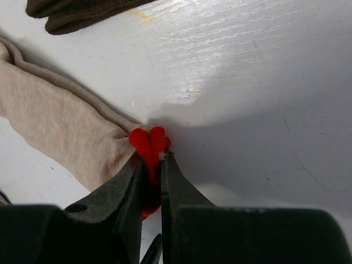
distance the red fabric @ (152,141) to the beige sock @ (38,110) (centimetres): 10.1
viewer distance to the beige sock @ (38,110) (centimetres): 18.7
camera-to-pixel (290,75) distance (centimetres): 9.9
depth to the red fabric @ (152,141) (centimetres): 13.5
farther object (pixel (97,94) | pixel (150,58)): pixel (97,94)
